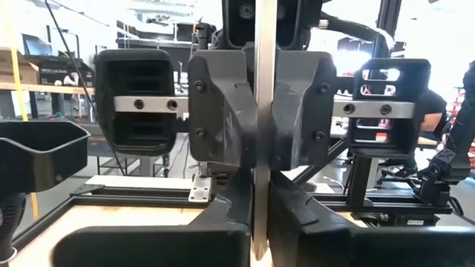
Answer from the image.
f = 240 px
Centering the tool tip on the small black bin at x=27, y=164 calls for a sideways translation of 20 cm to the left.
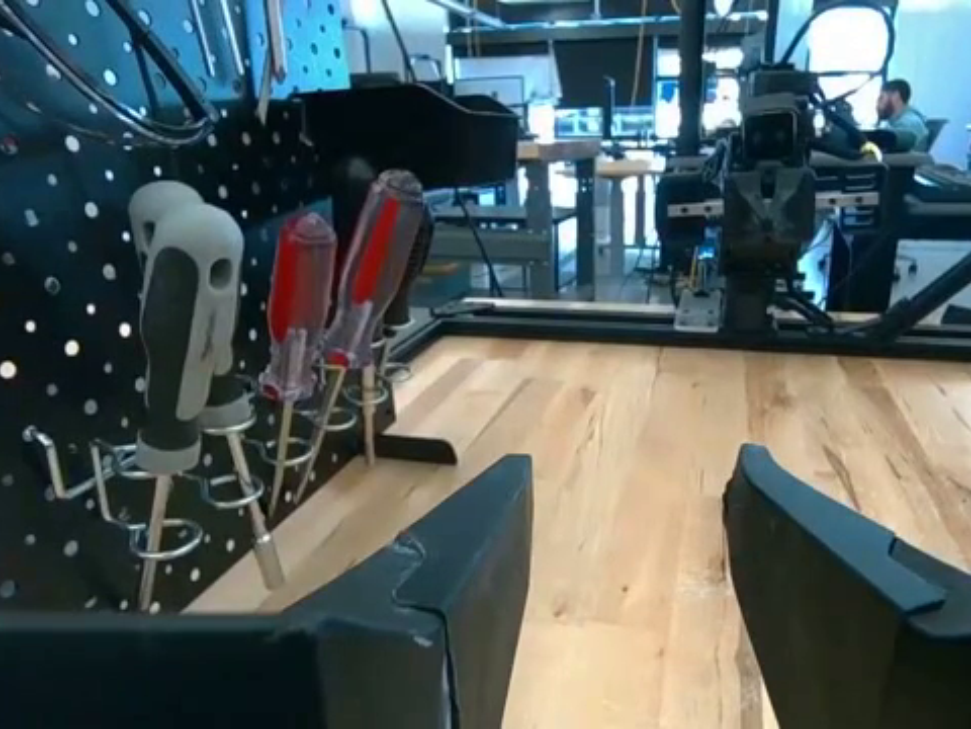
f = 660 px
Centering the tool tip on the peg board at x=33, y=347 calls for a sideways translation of 21 cm to the left.
